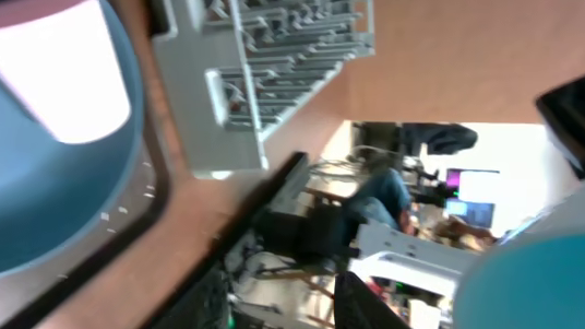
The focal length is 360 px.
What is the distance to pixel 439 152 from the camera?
348.7 cm

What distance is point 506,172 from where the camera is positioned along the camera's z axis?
326.0cm

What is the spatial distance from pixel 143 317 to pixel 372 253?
271 millimetres

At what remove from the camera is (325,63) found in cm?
60.3

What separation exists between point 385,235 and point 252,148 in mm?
218

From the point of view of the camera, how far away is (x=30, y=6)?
200mm

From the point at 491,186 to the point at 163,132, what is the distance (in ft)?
11.836

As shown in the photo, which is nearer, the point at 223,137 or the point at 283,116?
the point at 223,137

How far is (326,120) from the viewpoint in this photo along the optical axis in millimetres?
819

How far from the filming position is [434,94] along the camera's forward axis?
0.886 m

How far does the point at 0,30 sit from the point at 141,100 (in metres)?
0.106

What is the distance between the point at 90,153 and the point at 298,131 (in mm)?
452

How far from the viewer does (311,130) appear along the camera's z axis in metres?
0.740

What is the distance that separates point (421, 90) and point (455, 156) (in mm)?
2799

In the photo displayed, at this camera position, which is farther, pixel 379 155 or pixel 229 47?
pixel 379 155

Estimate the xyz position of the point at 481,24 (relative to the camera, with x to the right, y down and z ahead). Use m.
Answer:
(0.410, -0.303, 0.781)

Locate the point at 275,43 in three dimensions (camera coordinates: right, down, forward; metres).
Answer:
(-0.025, -0.178, 0.521)

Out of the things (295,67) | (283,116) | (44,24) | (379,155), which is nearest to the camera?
(44,24)

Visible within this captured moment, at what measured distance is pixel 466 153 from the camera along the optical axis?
335.3cm

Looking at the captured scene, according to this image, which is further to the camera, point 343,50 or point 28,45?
point 343,50

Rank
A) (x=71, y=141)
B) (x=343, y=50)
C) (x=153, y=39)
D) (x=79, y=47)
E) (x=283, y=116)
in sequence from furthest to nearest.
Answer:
(x=343, y=50), (x=283, y=116), (x=153, y=39), (x=71, y=141), (x=79, y=47)

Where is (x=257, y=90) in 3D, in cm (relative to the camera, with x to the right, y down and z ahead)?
(-5.2, -10.7, 51.2)

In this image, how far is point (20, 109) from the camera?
0.783 feet
